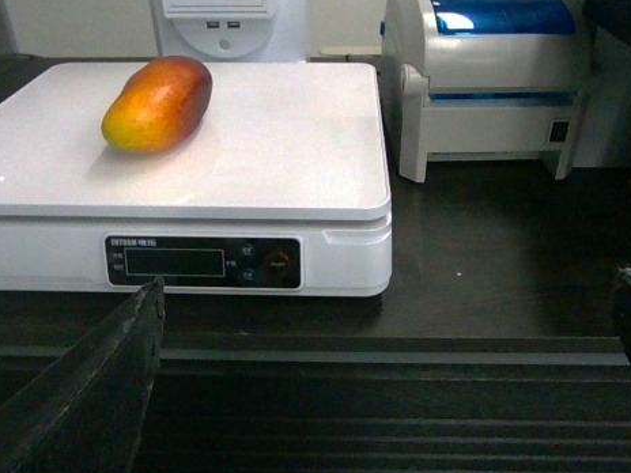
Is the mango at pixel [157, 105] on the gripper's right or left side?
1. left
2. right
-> 1.
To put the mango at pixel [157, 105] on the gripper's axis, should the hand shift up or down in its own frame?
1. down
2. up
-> 1.
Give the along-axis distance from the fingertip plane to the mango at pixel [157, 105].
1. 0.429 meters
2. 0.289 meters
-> 2.
